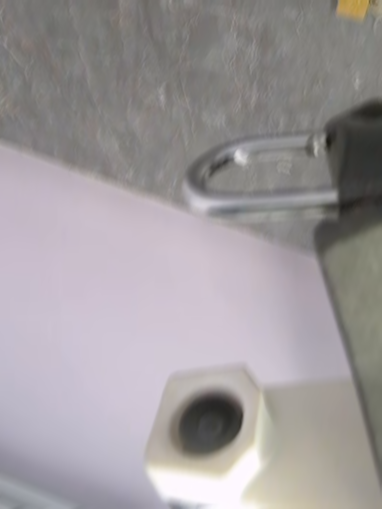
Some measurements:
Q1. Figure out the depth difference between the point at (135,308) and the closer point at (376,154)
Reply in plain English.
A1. by 64.8 centimetres

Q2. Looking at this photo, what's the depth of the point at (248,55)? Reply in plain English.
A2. Roughly 46.6 centimetres.

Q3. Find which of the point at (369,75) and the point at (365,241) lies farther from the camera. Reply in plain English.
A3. The point at (369,75).

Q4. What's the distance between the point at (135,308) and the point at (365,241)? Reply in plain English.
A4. roughly 66.4 centimetres

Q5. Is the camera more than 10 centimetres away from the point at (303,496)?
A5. Yes.

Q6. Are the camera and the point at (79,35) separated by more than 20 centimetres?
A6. Yes.

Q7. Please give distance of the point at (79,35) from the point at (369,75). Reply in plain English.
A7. Roughly 30.5 centimetres.

